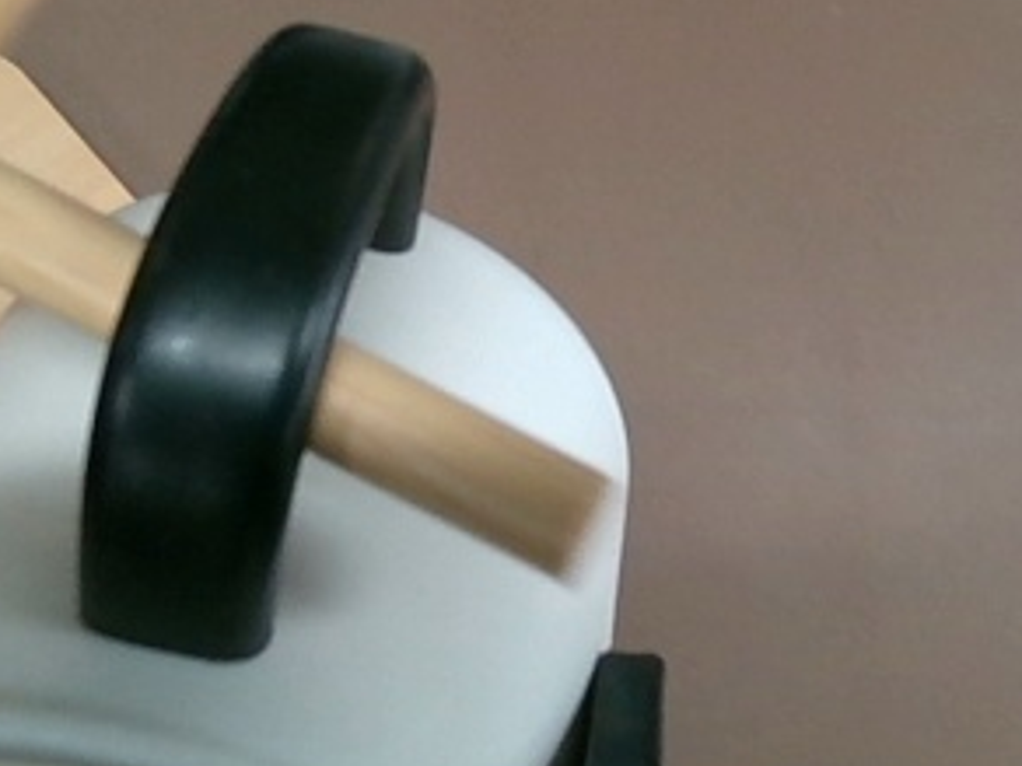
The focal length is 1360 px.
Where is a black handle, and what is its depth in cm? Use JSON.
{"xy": [302, 180], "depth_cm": 11.1}
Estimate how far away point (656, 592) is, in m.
0.47
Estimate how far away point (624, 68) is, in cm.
50.2
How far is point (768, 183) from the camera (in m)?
0.52
